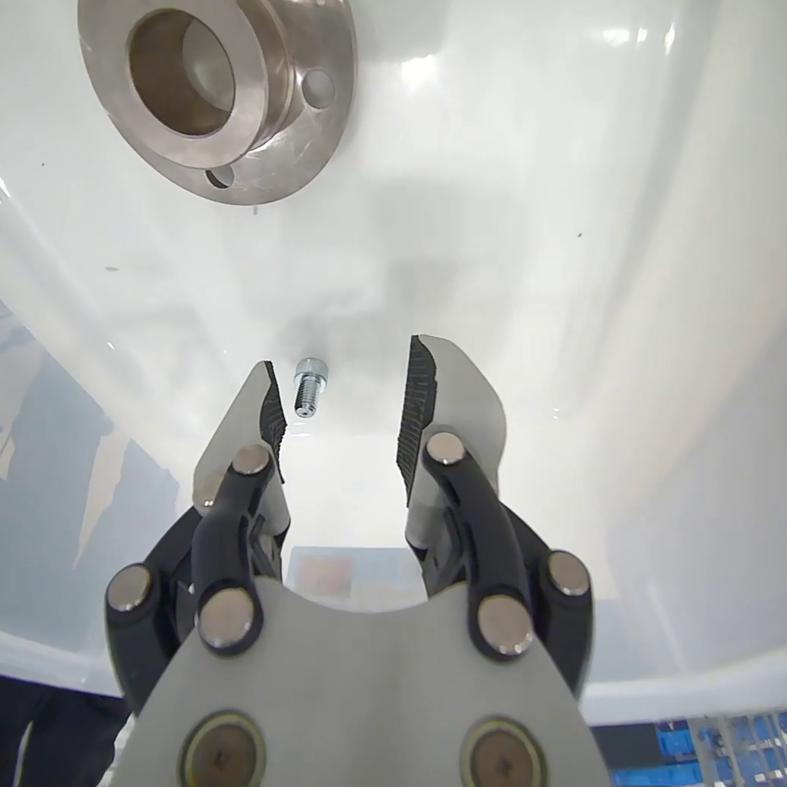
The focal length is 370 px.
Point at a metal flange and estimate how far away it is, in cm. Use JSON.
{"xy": [217, 86], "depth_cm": 7.7}
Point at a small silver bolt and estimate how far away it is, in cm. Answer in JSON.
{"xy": [306, 389], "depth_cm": 13.6}
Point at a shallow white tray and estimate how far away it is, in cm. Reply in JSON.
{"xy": [665, 284], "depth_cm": 10.9}
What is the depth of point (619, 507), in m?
0.191
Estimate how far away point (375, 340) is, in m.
0.131
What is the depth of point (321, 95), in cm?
7.4
